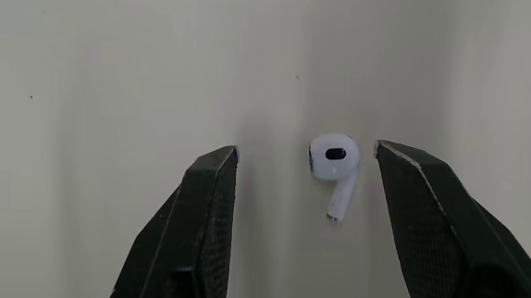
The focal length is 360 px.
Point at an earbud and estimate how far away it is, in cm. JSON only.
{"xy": [334, 154], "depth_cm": 10.9}
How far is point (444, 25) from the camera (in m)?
0.111
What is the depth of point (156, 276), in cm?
5.9
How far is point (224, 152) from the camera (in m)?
0.092
